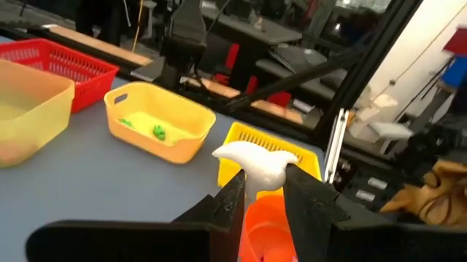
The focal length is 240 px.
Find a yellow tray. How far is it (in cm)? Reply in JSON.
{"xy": [141, 105], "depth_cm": 41.1}
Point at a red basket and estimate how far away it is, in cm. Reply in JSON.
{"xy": [39, 54], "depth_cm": 41.7}
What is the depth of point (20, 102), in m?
0.337
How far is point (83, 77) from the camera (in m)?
0.435
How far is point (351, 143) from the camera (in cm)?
57.5
